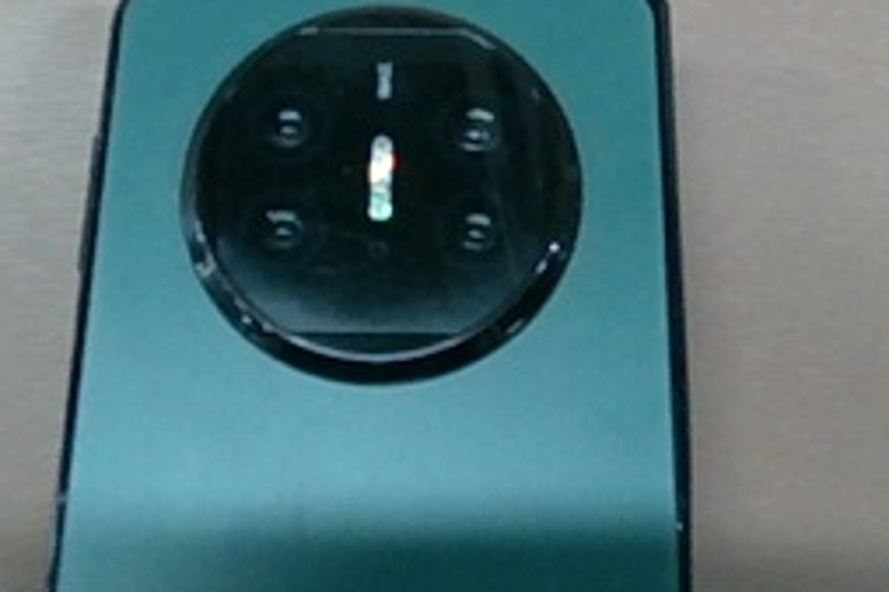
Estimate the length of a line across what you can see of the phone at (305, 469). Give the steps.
Actual size ≈ 6.5 cm
Endpoints: (64, 469), (684, 469)
Apparent size = 684 - 64 = 620 px
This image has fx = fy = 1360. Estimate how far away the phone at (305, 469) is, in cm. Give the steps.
Depth = focal length × actual size / apparent size = 1360 × 6.5 / 620 = 14.3 cm
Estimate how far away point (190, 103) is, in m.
0.15
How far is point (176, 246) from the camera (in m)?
0.15
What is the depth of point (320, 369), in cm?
14.1
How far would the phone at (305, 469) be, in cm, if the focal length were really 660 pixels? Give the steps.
Depth = focal length × actual size / apparent size = 660 × 6.5 / 620 = 6.9 cm
